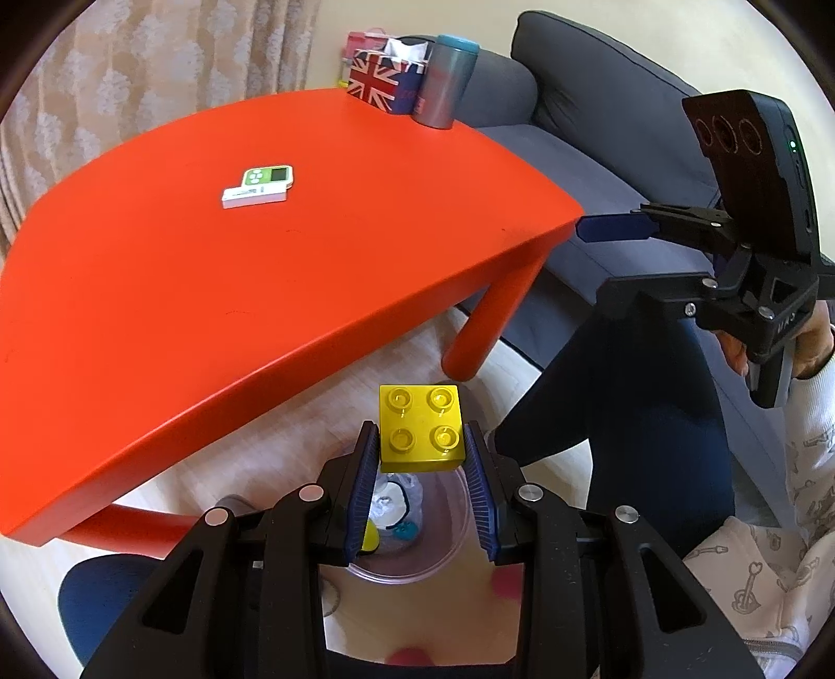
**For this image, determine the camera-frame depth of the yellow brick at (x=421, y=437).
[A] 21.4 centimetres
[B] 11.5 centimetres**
B

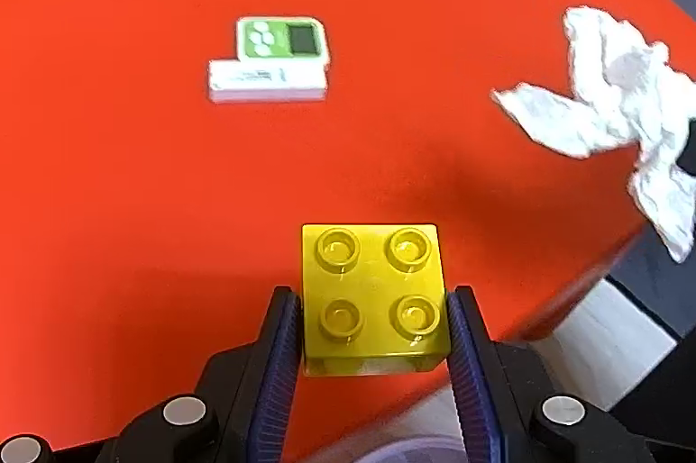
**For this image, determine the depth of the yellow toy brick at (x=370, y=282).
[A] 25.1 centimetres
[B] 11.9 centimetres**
B

